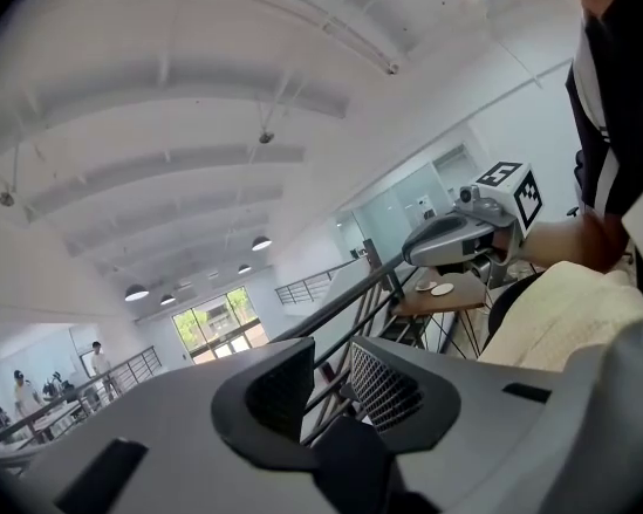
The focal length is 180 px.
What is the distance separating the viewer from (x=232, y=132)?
2432 millimetres

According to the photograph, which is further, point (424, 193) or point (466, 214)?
point (424, 193)

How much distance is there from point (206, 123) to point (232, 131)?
0.485 metres

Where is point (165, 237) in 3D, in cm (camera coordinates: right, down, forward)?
(-416.2, -48.3, 385.8)

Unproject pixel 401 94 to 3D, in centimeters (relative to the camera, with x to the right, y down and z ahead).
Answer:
(130.3, -271.1, 210.0)

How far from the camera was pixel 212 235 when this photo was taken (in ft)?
16.198

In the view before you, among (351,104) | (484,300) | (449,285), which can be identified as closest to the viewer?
(484,300)

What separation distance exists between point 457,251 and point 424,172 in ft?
16.638

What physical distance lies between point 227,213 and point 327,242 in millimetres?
2913

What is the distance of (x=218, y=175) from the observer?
3.203 metres

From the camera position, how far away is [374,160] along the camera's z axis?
298.7 cm

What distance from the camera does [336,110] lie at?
2.701 metres

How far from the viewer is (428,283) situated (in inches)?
49.31

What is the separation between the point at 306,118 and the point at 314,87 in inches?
27.10

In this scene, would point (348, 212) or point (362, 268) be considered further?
point (348, 212)

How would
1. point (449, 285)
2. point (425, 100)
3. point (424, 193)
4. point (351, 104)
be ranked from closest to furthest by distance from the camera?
point (449, 285)
point (425, 100)
point (351, 104)
point (424, 193)

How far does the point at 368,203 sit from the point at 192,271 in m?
6.592

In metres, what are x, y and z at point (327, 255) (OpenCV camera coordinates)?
(0.172, -0.034, 5.208)

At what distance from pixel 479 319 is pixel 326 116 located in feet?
13.434

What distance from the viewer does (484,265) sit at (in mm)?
172

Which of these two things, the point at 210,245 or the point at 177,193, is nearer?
the point at 177,193

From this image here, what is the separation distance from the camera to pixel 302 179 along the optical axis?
4560mm

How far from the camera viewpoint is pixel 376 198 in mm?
5224
